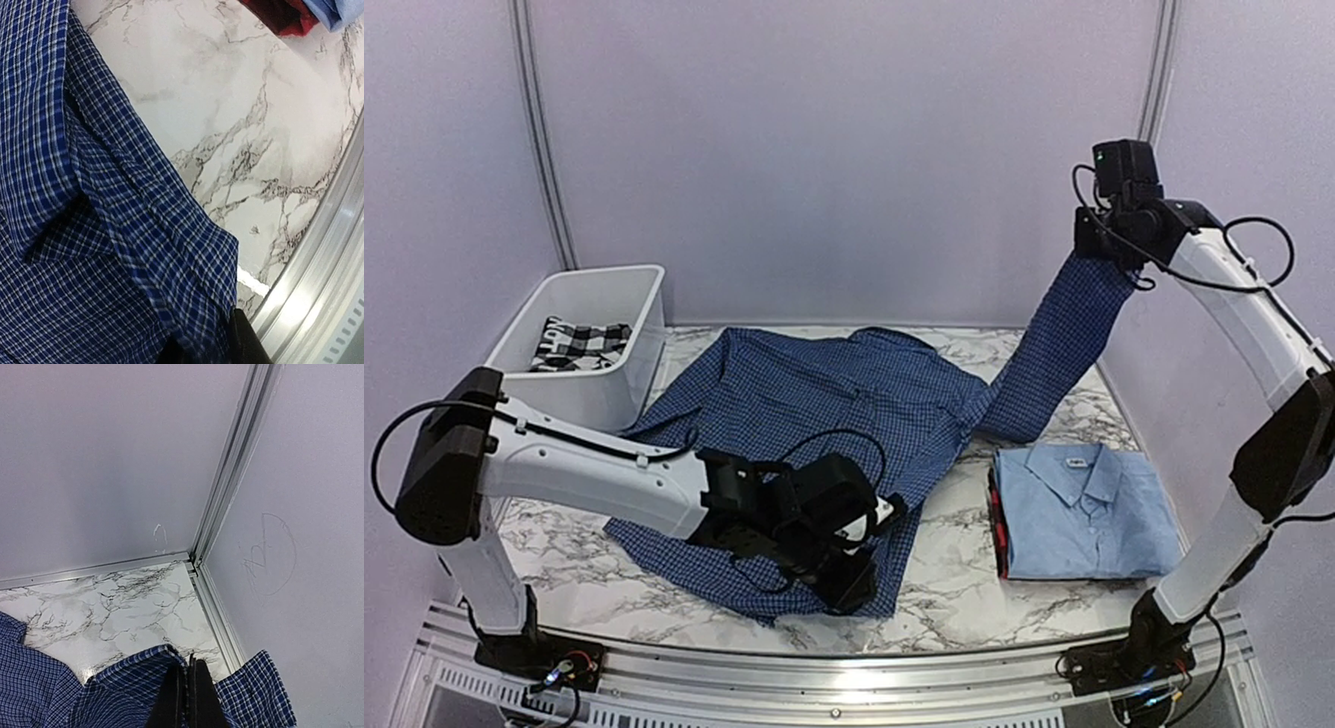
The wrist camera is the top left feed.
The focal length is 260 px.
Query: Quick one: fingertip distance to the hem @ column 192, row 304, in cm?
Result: Approx. 1.4 centimeters
